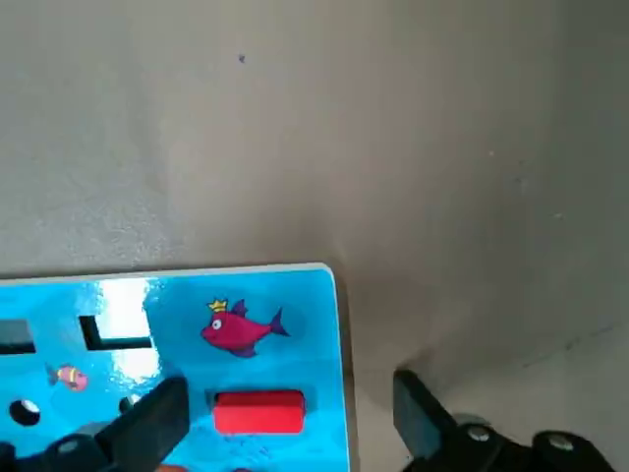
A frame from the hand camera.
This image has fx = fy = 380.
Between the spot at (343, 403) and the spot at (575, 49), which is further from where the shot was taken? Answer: the spot at (343, 403)
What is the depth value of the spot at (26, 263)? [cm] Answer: about 13.9 centimeters
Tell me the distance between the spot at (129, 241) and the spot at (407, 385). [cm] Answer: about 10.7 centimeters
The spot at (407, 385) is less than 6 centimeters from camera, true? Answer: no
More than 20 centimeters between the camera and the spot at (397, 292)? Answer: no
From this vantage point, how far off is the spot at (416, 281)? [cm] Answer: about 13.1 centimeters
